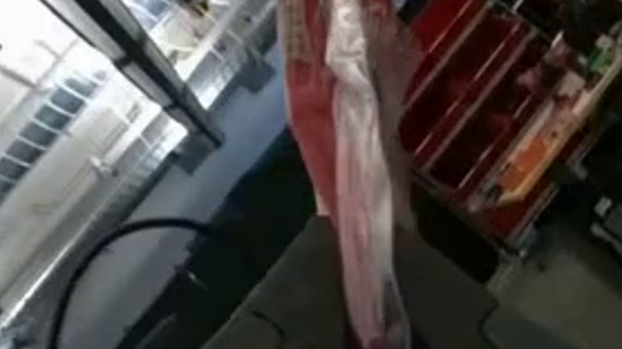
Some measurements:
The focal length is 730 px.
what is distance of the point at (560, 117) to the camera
2.99 metres
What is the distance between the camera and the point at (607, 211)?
2.68 metres
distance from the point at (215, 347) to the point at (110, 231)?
5.01 metres
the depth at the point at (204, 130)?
4.76 metres
